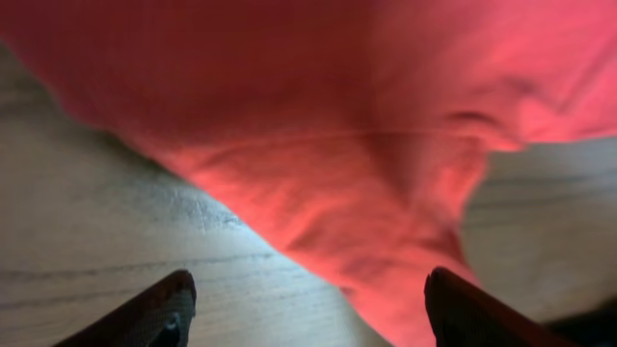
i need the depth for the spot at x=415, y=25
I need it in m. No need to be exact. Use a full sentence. The spot at x=415, y=25 sits 0.10 m from the camera.
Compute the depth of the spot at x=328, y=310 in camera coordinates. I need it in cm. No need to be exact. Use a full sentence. Seen from the camera, the spot at x=328, y=310 lies at a depth of 17 cm.
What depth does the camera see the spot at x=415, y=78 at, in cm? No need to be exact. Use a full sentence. The spot at x=415, y=78 lies at roughly 12 cm from the camera.
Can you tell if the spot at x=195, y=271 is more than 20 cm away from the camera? Nope.
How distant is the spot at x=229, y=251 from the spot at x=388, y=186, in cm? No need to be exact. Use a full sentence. The actual distance between the spot at x=388, y=186 and the spot at x=229, y=251 is close to 7 cm.
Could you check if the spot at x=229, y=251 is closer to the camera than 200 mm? Yep.
